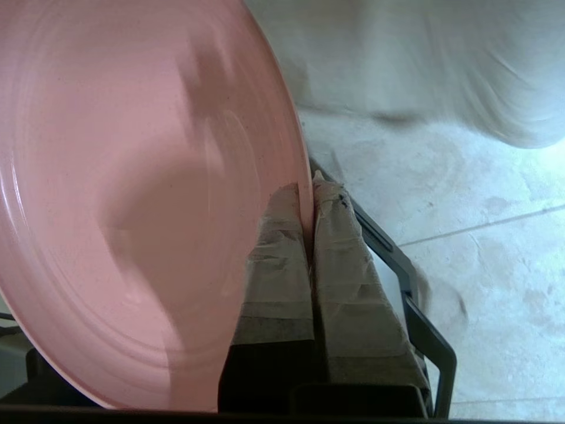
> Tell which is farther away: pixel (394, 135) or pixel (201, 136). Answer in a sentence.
It's pixel (394, 135).
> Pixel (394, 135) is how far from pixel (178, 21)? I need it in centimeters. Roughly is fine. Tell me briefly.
About 53 centimeters apart.
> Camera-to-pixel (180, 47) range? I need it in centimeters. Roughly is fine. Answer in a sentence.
The depth is 16 centimeters.
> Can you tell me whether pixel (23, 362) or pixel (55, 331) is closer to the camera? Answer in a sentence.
It looks like pixel (55, 331) is nearer.
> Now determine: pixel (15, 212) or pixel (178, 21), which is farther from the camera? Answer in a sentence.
I think pixel (15, 212).
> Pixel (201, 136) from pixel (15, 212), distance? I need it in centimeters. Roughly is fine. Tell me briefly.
Estimated: 11 centimeters.
